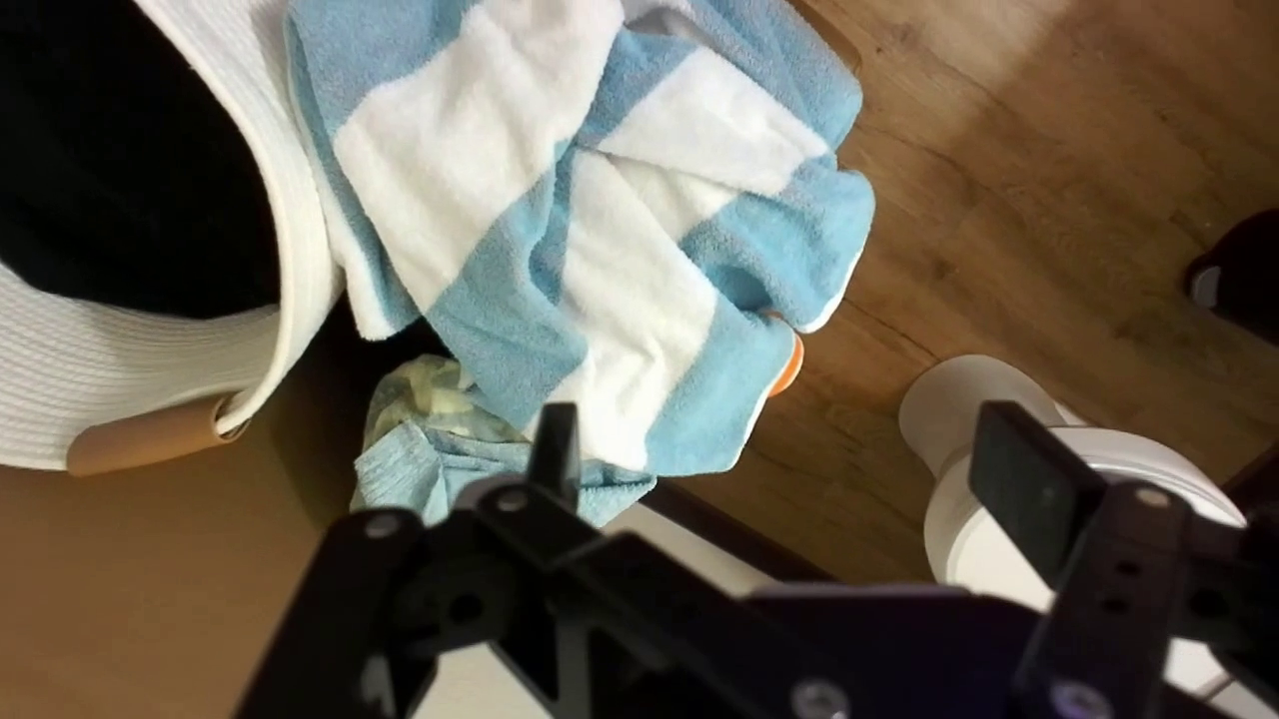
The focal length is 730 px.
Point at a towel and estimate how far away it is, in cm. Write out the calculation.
Position in the image: (593, 203)
Edges: (330, 237), (864, 237)
Apparent size = 864 − 330 = 534 px
Actual size ≈ 35.5 cm
Depth = focal length × actual size / apparent size = 730 × 35.5 / 534 = 48.5 cm
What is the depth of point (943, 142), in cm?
117.9
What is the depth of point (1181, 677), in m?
1.05
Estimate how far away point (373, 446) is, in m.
0.57
